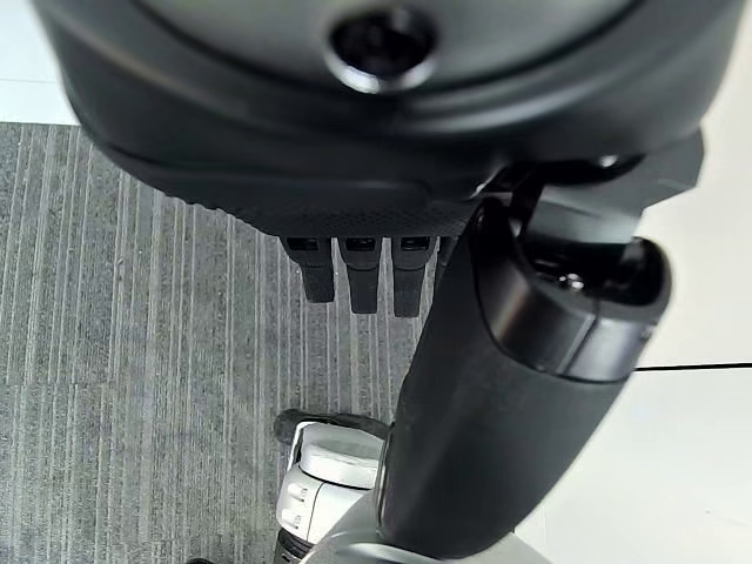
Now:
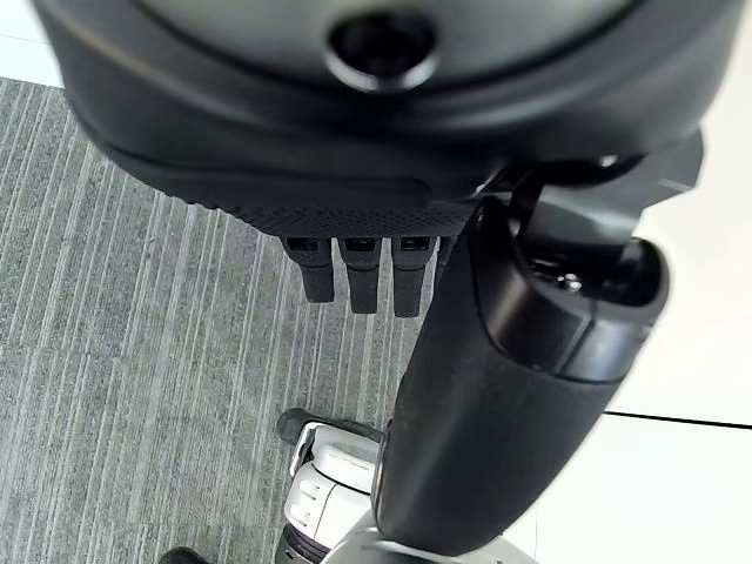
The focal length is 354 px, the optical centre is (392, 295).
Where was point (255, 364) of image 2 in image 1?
[243, 372]
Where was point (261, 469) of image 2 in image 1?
[264, 473]
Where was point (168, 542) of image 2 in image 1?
[183, 556]
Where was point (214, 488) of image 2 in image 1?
[220, 498]
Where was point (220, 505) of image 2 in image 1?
[228, 514]
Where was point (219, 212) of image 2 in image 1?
[184, 224]
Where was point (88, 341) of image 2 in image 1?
[73, 371]
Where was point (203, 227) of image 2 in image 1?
[171, 241]
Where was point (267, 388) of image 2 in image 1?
[259, 393]
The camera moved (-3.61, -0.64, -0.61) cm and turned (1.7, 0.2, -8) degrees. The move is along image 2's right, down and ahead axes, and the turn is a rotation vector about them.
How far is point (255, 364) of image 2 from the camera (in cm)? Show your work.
In image 1: (243, 372)
Lens distortion: small
Without the rotation = (243, 372) rotated by (-1.7, -0.2, 8) degrees = (231, 361)
Disparity in x = 231 - 255 = -24 px
Pixels from centre = 231 - 392 = -161 px
Depth = (focal length * move right - pixels from centre * move ahead) / disparity = (354 * (-3.61) - (-161) * (-0.61)) / (-24) = (-1277.94 - 98.21) / (-24) = -1376.15 / (-24) = 57.3 cm
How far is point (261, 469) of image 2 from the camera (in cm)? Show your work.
In image 1: (264, 473)
Lens distortion: small
Without the rotation = (264, 473) rotated by (-1.7, -0.2, 8) degrees = (236, 466)
Disparity in x = 236 - 261 = -25 px
Pixels from centre = 236 - 392 = -156 px
Depth = (focal length * move right - pixels from centre * move ahead) / disparity = (354 * (-3.61) - (-156) * (-0.61)) / (-25) = (-1277.94 - 95.16) / (-25) = -1373.1 / (-25) = 54.9 cm
